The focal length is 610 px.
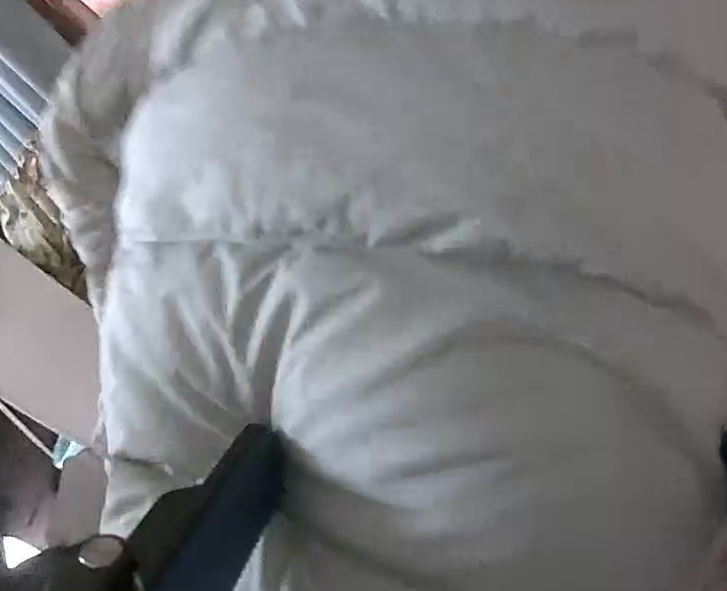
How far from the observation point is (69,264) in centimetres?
153.0

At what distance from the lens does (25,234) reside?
1.549 metres

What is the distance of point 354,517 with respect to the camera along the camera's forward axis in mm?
103

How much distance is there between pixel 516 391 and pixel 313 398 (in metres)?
0.038

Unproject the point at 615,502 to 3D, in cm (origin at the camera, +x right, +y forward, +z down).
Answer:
(4.0, 9.0, 3.5)

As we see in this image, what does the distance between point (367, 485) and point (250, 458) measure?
2.2 centimetres

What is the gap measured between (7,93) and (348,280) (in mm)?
1365

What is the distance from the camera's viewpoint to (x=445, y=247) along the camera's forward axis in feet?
0.349

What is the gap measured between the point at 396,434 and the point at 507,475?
0.065 ft

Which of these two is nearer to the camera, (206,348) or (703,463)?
(703,463)

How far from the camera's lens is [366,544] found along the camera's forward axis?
10.1 centimetres

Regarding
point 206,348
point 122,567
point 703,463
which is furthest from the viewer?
point 206,348

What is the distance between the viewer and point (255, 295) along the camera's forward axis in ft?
0.407

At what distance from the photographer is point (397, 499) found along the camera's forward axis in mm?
99

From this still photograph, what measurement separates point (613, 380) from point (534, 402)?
0.047 feet

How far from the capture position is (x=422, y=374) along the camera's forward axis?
0.329 ft

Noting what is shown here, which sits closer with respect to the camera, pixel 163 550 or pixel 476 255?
pixel 163 550

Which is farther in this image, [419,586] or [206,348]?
[206,348]

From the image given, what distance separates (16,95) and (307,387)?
134.7 centimetres

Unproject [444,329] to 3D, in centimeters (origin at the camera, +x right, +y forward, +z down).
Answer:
(1.3, 10.1, 0.6)

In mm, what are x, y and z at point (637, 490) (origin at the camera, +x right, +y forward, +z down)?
(44, 91, 34)

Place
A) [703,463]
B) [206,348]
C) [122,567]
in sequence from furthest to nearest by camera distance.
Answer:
[206,348], [703,463], [122,567]

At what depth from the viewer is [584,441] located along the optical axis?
9.2cm
